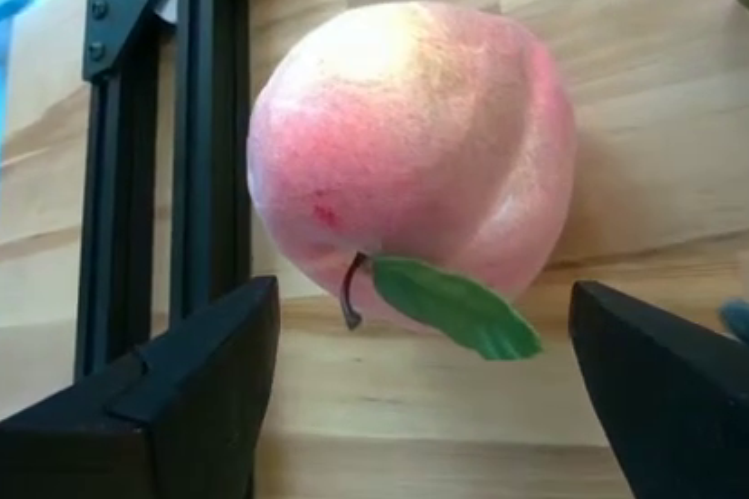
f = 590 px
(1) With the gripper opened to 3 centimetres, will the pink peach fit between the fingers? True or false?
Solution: false
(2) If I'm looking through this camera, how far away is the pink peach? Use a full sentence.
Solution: The camera sees the pink peach at a depth of 11.0 centimetres.
